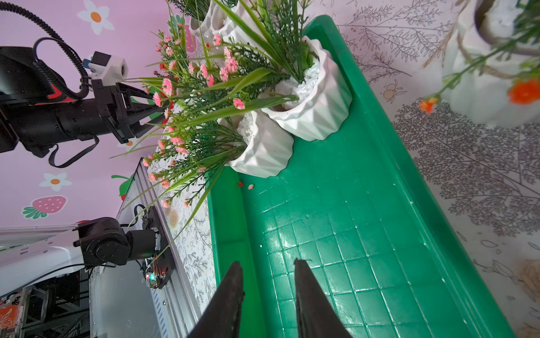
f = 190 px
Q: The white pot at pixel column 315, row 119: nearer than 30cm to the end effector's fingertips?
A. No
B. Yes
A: B
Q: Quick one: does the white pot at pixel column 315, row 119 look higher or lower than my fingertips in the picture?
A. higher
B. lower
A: A
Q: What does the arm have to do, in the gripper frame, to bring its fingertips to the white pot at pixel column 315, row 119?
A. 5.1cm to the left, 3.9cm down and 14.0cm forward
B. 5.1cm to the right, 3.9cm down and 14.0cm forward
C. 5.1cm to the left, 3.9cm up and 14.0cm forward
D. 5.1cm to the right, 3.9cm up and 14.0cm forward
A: D
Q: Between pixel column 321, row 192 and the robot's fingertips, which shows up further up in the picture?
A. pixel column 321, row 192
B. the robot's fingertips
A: A
